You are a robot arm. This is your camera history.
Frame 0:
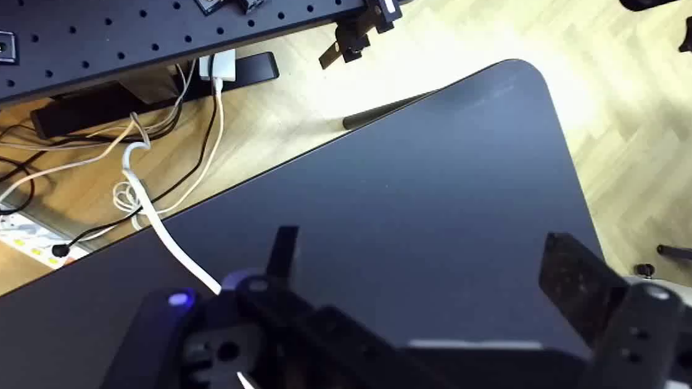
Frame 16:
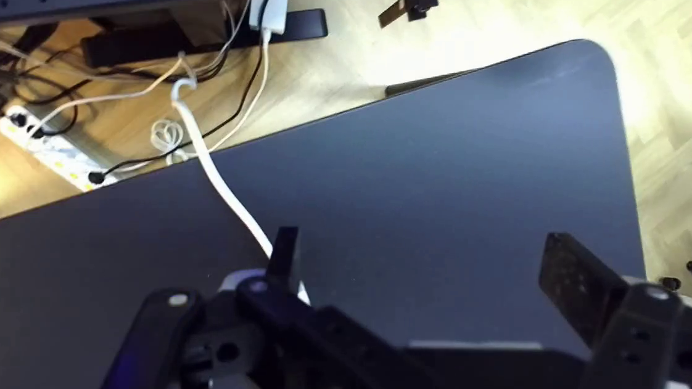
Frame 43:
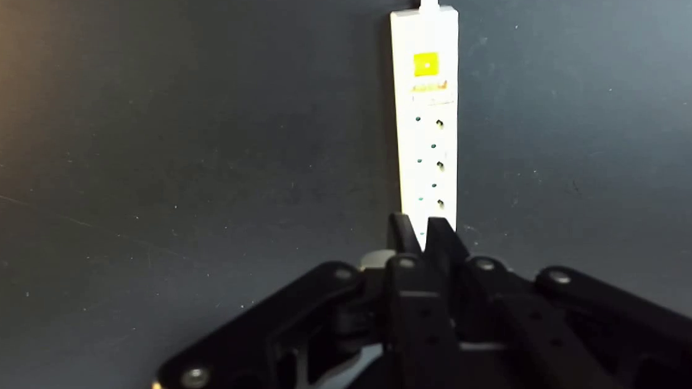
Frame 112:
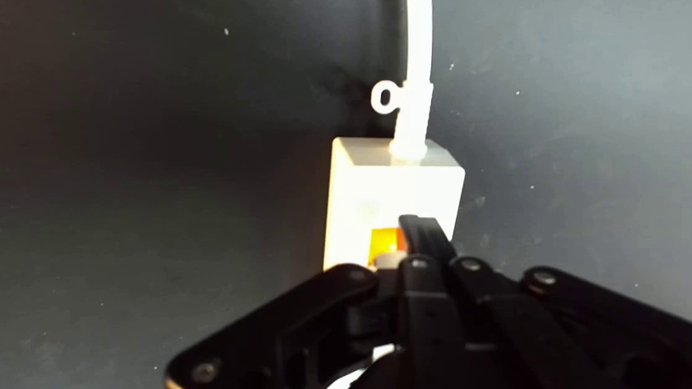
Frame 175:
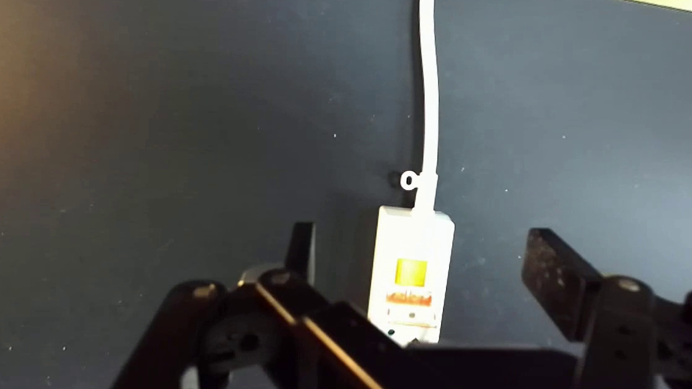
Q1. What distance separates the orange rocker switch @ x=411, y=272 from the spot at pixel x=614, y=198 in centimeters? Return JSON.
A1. {"result_cm": 16.5}

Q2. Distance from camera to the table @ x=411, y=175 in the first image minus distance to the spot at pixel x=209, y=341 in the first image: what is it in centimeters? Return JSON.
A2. {"result_cm": 44.9}

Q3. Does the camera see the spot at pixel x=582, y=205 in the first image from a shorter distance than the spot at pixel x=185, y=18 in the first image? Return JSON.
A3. {"result": false}

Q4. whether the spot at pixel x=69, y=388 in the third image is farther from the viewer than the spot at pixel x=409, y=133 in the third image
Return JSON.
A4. {"result": true}

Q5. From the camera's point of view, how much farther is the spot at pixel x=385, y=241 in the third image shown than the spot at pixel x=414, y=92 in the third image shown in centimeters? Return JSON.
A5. {"result_cm": 11.4}

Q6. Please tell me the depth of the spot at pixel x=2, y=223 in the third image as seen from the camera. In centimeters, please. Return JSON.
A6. {"result_cm": 48.4}

